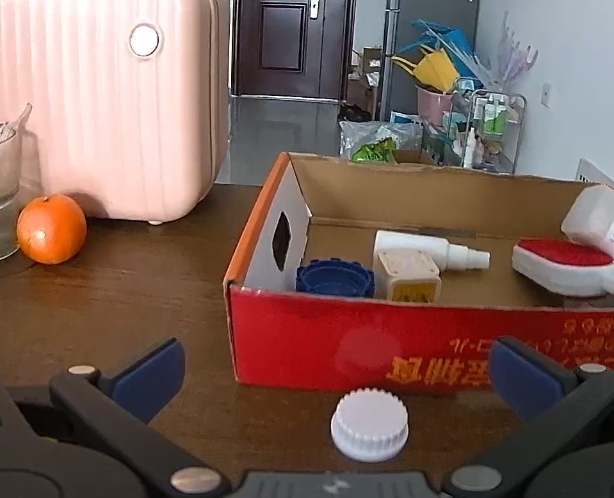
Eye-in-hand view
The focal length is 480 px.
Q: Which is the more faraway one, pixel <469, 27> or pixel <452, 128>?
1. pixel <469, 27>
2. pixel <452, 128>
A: 1
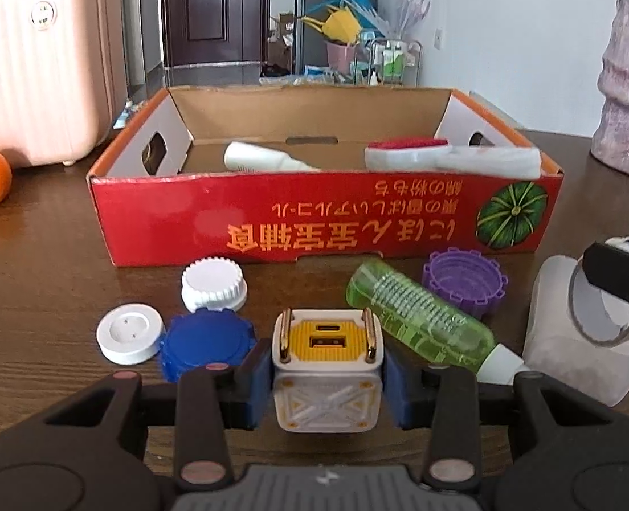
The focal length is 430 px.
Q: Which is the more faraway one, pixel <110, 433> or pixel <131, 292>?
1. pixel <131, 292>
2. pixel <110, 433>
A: 1
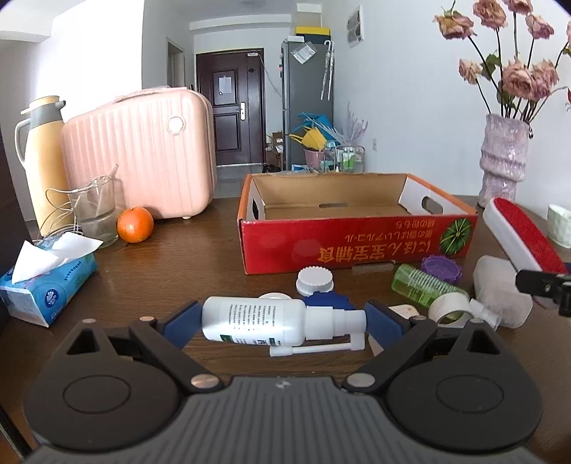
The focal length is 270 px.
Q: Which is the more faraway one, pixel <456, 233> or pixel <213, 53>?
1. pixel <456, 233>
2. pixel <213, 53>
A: 2
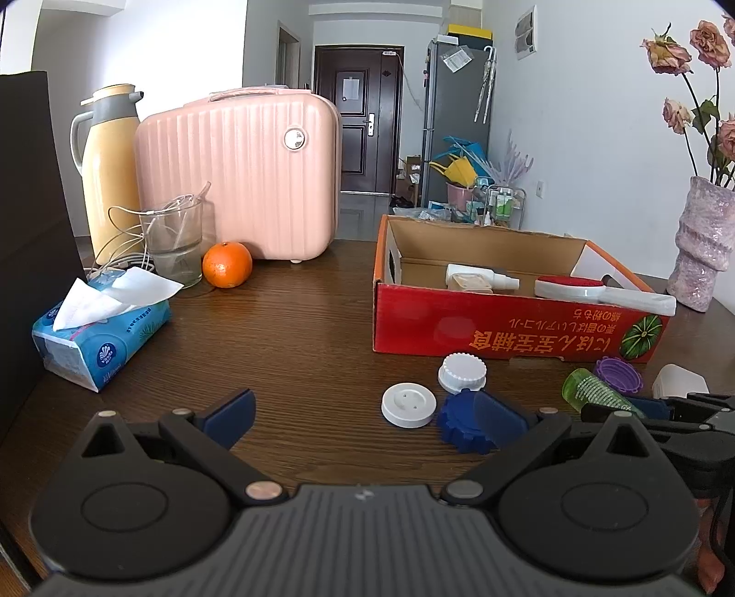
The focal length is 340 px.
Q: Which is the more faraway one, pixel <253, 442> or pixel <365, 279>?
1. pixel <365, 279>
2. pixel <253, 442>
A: 1
